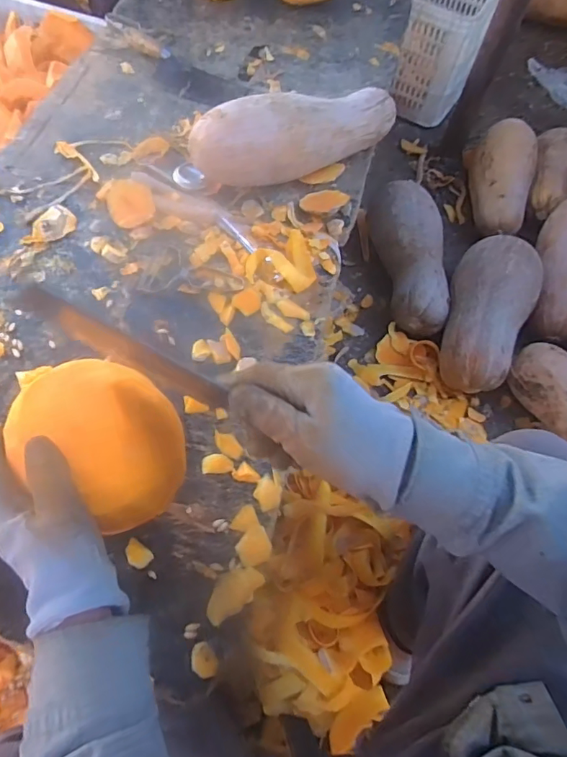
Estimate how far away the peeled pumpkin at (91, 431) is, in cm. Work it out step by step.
Endpoints: (3, 446), (185, 446)
Actual size: about 15.2 cm
Size in the image = 185 - 3 = 182 px
Focal length: about 500 px
Depth = focal length * actual size / size in the image = 500 * 15.2 / 182 = 41.8 cm
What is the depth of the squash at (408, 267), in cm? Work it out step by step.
Endpoints: (392, 181), (435, 334)
Actual size: about 34.9 cm
Size in the image = sqrt((435 - 392)^2 + (334 - 181)^2) = 159 px
Depth = focal length * actual size / size in the image = 500 * 34.9 / 159 = 109.7 cm
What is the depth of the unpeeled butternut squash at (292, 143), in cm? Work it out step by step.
Endpoints: (187, 143), (393, 125)
Actual size: about 33.1 cm
Size in the image = sqrt((393 - 187)^2 + (143 - 125)^2) = 207 px
Depth = focal length * actual size / size in the image = 500 * 33.1 / 207 = 80.0 cm
